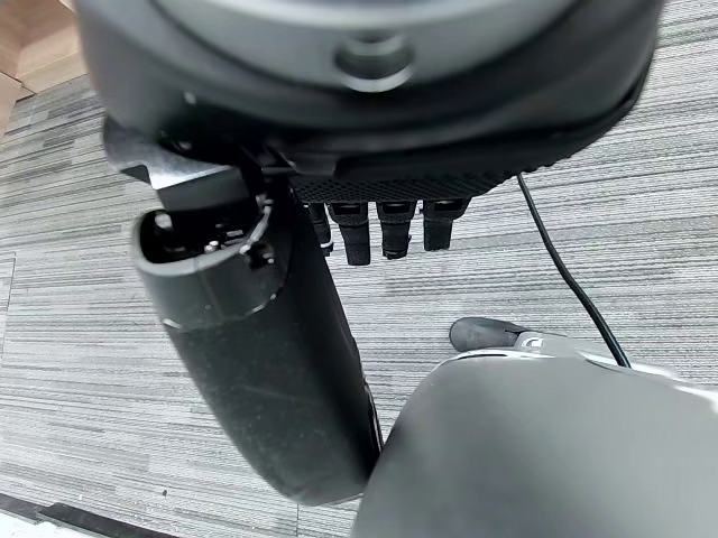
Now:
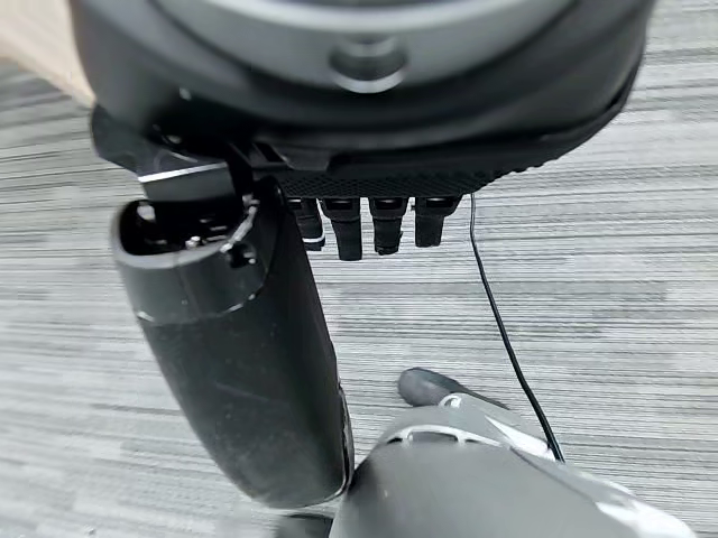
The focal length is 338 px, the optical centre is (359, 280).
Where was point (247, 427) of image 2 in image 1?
on the gripper
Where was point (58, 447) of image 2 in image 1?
[135, 414]
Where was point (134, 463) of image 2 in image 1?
[201, 425]
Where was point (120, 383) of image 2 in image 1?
hidden
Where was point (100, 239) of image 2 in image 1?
hidden
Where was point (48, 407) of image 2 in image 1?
[127, 377]
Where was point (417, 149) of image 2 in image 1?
on the gripper
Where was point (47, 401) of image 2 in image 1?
[126, 372]
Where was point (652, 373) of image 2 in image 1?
out of view
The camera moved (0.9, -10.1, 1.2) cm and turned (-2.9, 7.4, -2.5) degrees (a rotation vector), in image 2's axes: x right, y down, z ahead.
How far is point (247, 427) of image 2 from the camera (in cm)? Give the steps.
Match in image 1: it moves with the camera, so can't triangulate
Estimated depth ≈ 7.6 cm
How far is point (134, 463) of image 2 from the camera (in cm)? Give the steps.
Match in image 1: (201, 425)
Lens distortion: small
Without the rotation = (201, 425) rotated by (2.9, -7.4, 2.5) degrees = (142, 407)
Disparity in y = 407 − 463 = -56 px
Pixels from centre = 407 − 280 = 127 px
Depth = (focal length × move down − pixels from centre × move ahead) / disparity = (338 × (-10.1) − 127 × 1.2) / (-56) = (-3413.8 − 152.4) / (-56) = -3566.2 / (-56) = 63.7 cm
